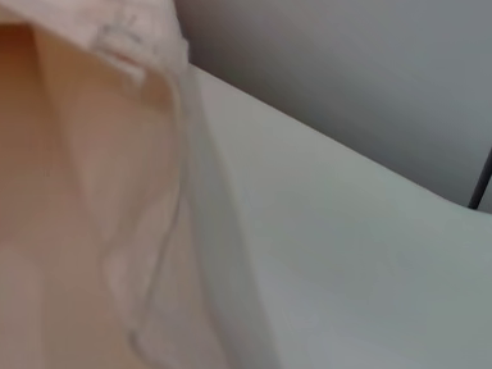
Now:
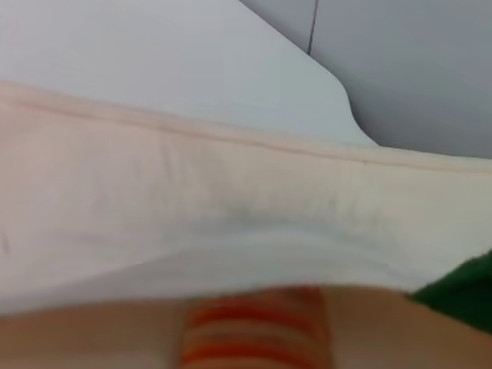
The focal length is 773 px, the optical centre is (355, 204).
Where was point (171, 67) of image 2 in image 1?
out of view
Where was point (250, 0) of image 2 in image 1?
out of view
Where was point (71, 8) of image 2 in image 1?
out of view
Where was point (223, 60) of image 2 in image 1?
out of view
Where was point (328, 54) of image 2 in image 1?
out of view
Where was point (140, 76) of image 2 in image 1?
out of view
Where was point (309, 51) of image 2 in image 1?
out of view
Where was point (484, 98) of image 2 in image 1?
out of view
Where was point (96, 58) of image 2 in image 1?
out of view
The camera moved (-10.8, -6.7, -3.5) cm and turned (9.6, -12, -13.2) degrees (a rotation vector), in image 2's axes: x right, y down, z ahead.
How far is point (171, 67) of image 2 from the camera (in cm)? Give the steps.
Same point in image 1: out of view, so can't triangulate
Depth ≈ 48.1 cm
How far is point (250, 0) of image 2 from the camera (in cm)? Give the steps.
Same point in image 1: out of view, so can't triangulate
Depth ≈ 57.1 cm
